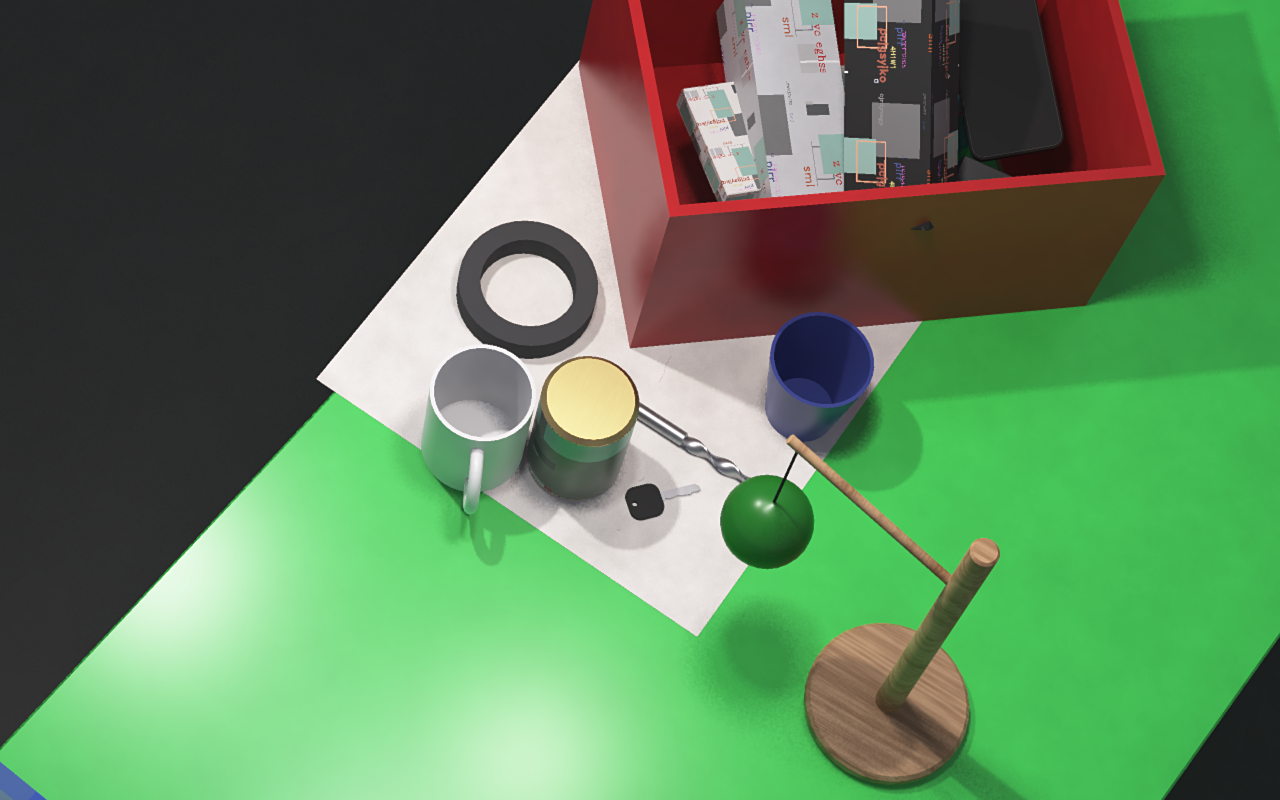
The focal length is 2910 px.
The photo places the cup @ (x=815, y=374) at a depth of 230 centimetres.
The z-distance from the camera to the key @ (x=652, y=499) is 225 centimetres.
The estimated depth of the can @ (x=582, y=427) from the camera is 215 centimetres.
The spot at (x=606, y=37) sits 227 centimetres from the camera.
